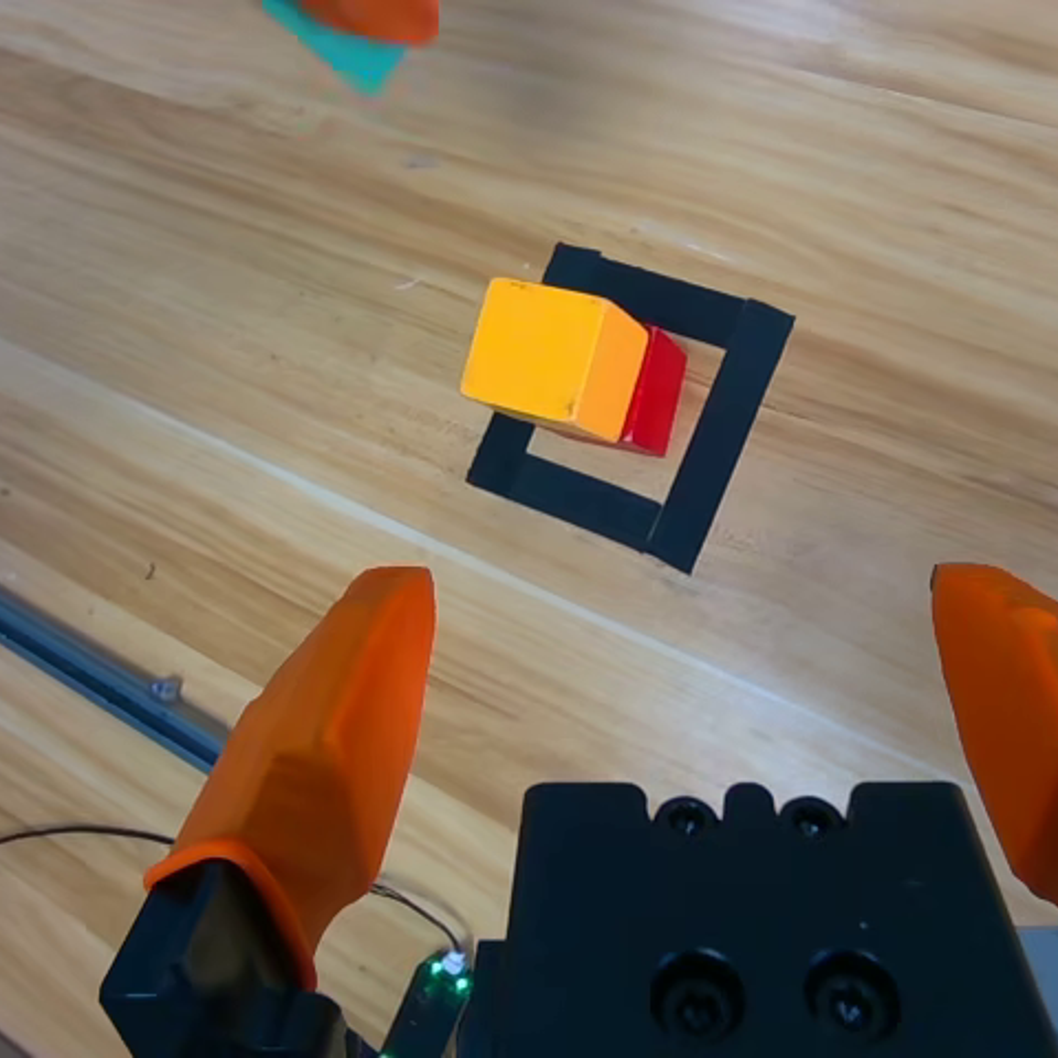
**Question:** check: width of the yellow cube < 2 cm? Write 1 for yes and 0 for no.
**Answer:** 0

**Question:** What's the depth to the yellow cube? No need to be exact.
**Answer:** Approximately 25 cm

